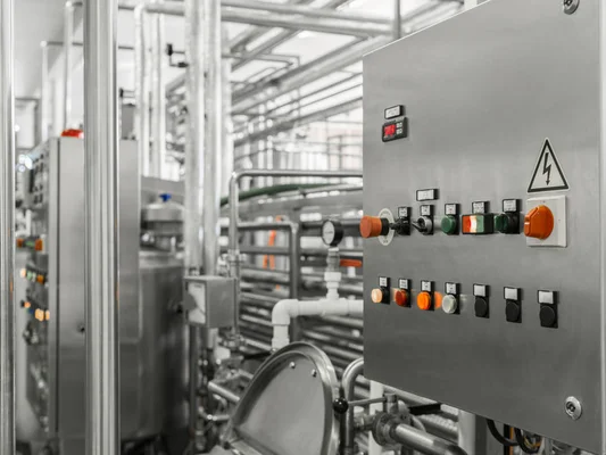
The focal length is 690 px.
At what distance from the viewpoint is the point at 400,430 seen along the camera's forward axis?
1.53 m

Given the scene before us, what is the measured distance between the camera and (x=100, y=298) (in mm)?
788

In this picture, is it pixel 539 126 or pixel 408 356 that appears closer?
pixel 539 126

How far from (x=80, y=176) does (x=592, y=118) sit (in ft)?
7.22

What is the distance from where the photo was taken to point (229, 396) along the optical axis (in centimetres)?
222

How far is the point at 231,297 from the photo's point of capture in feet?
8.74

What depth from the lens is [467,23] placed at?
1207mm

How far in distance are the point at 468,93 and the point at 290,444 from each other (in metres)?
0.88

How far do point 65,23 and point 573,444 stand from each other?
413cm

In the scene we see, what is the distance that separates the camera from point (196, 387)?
294 cm

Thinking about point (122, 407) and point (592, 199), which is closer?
point (592, 199)

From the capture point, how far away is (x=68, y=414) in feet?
9.02

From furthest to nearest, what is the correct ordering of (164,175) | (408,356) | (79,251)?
(164,175)
(79,251)
(408,356)

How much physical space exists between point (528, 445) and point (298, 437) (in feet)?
1.64

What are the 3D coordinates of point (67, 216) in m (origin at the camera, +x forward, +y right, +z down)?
(2.71, -0.93, -0.04)

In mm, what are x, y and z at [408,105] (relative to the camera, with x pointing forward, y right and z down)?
(1352, 206, -238)

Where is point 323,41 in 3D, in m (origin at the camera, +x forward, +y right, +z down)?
(5.72, 0.17, -1.53)

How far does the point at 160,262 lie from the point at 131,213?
0.96 feet

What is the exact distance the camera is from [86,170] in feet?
2.60

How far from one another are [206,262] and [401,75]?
61.2 inches

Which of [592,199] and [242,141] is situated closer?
[592,199]

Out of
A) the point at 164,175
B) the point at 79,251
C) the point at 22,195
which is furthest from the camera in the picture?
the point at 164,175

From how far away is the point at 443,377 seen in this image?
126cm
